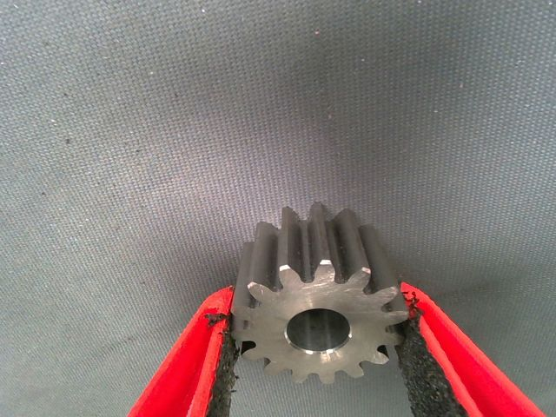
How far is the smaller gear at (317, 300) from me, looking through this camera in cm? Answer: 7.4 centimetres
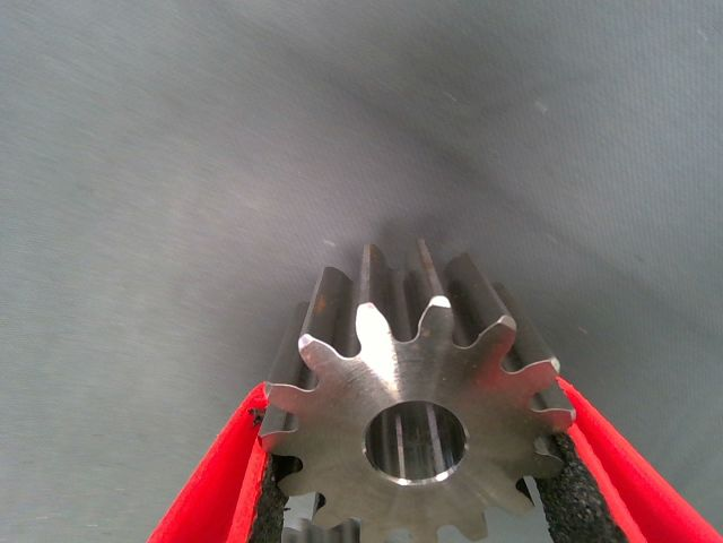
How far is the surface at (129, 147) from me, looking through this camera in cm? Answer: 9.5 centimetres
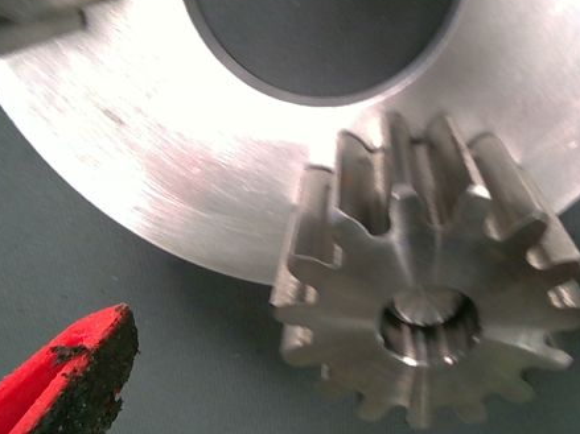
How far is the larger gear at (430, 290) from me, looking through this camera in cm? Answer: 8.2 centimetres
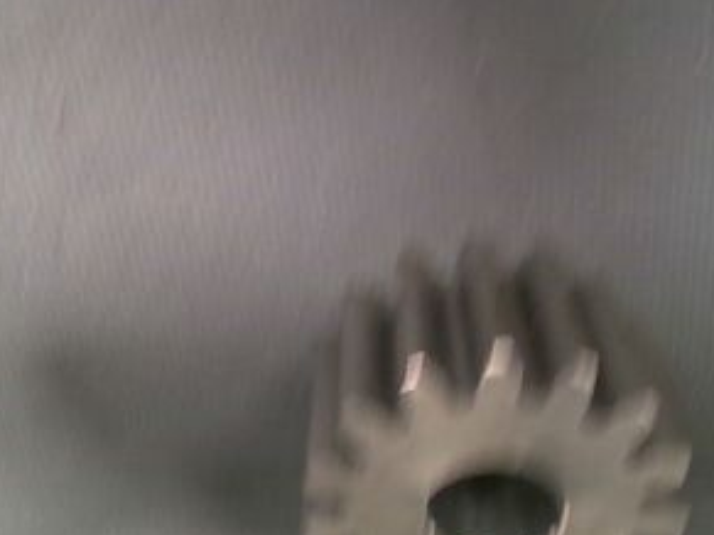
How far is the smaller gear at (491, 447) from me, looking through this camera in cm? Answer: 10.1 centimetres
